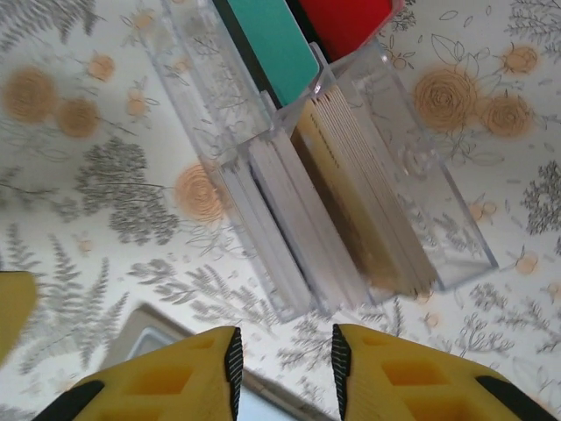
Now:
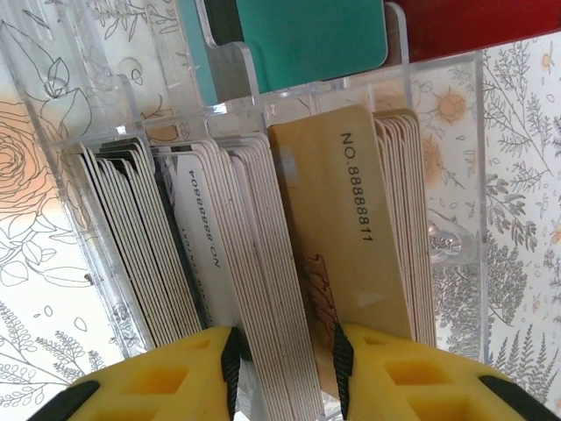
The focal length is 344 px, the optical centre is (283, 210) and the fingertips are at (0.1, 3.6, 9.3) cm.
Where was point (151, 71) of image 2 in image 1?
[249, 122]
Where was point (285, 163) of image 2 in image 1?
[305, 141]
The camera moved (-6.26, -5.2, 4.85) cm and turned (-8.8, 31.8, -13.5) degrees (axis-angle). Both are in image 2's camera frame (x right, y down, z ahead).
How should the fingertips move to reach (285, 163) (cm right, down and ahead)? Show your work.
Same point in image 1: (305, 141)
Lens distortion: small
Corrected for the turn = (305, 141) rotated by (8.8, -31.8, 13.5) degrees = (124, 54)
Disparity in x = 124 - 285 = -161 px
Pixels from centre = 124 - 283 = -159 px
Depth = (focal length * move right - pixels from centre * move ahead) / disparity = (344 * (-6.26) - (-159) * 4.85) / (-161) = (-2153.44 - (-771.15)) / (-161) = -1382.29 / (-161) = 8.6 cm
Right of the camera = (x - centre x) * depth / focal length = (285 - 283) * 8.6 / 344 = 0.0 cm
Down from the camera = (y - centre y) * depth / focal length = (163 - 210) * 8.6 / 344 = -1.2 cm
Offset = (right, down, depth) - fingertips = (0.0, -1.2, 8.6) - (0.1, 3.6, 9.3) = (-0.1, -4.8, -0.7) cm
Would the fingertips close on that exact spot? no
